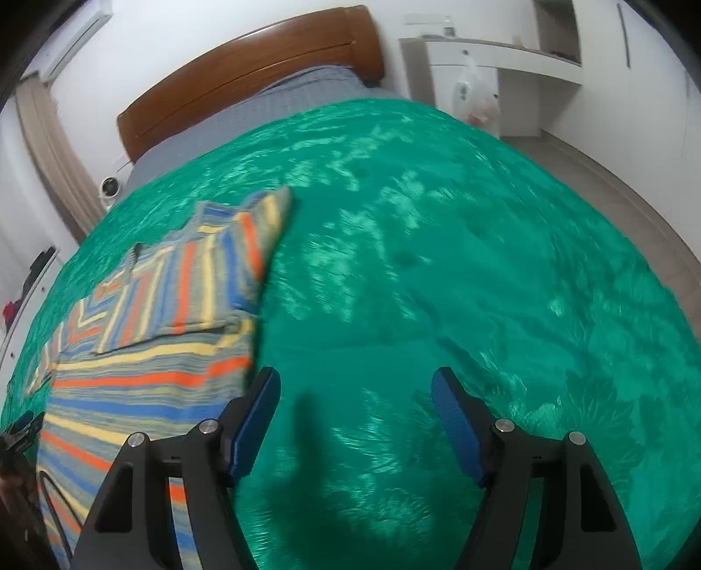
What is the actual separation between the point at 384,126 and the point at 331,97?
2.687 ft

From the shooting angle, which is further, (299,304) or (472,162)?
(472,162)

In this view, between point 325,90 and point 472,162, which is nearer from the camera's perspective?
point 472,162

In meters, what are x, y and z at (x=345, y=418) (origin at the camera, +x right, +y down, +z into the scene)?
(-0.004, 0.059, 0.126)

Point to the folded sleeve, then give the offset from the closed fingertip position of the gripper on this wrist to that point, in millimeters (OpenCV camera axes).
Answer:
[210,272], offset (-133, -62, 92)

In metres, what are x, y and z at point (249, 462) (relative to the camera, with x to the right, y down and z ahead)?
(-0.033, 0.052, 0.069)

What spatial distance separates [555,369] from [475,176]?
190mm

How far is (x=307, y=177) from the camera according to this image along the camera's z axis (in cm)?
31.6

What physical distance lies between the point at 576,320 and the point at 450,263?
9.3cm

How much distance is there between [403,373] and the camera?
5.32 inches

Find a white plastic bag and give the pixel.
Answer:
(476, 97)

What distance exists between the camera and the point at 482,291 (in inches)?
5.93

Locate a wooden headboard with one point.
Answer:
(246, 75)

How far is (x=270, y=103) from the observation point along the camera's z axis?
1.008 metres

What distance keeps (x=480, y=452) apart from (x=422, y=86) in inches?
66.75

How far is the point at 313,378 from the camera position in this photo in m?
0.144

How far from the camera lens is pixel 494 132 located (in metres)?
1.193

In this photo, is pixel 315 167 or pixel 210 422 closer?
pixel 210 422

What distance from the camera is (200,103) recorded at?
111.3cm

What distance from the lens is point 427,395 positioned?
0.408 feet
